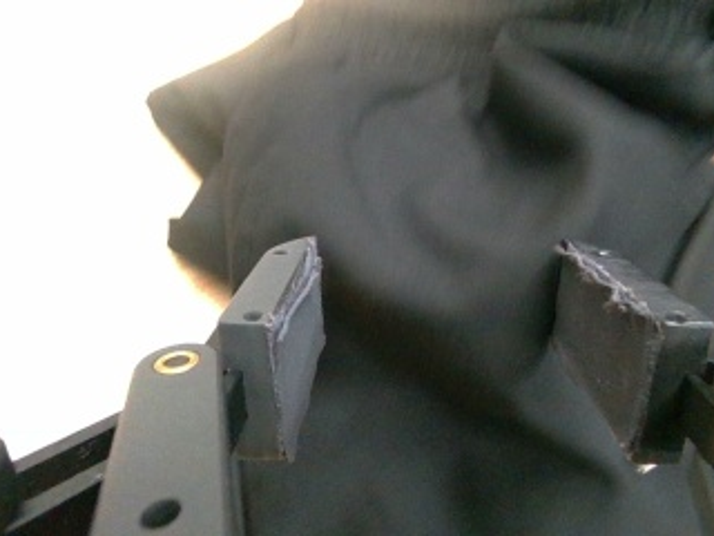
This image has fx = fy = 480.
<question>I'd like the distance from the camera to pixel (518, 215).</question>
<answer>About 5.2 inches from the camera.</answer>
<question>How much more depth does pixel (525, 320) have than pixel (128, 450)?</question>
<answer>Approximately 2.5 inches.</answer>
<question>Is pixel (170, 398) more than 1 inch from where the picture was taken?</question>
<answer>Yes.</answer>
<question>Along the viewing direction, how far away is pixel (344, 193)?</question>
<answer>Approximately 5.4 inches.</answer>
